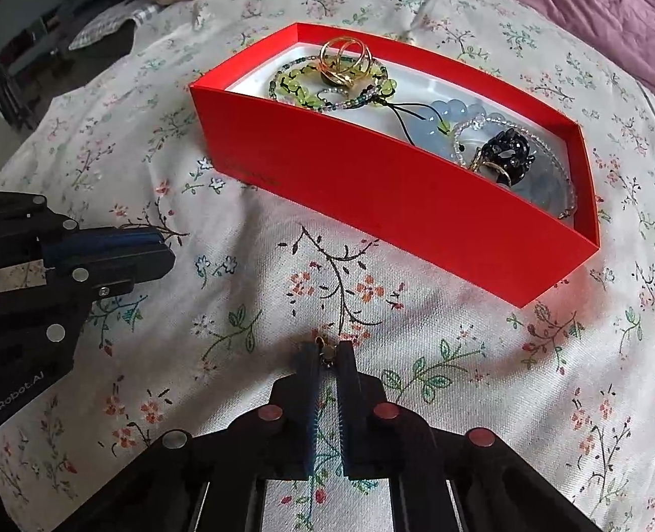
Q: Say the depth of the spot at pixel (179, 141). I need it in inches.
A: 6.7 in
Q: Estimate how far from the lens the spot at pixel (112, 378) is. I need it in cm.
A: 11.0 cm
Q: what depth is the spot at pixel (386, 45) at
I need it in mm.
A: 141 mm
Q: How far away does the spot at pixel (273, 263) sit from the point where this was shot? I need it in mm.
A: 134 mm
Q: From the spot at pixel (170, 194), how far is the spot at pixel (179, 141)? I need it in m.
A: 0.045 m
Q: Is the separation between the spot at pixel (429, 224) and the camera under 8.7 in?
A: yep
